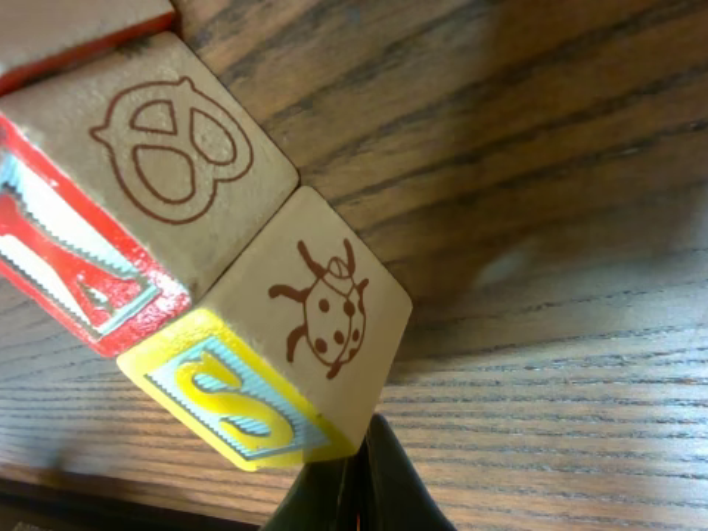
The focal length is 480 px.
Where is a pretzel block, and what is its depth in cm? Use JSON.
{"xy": [126, 177], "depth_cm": 5.8}
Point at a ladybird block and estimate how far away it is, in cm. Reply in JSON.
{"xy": [266, 368], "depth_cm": 6.3}
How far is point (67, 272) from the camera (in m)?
0.06
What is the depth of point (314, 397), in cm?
6.5
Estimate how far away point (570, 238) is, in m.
0.07
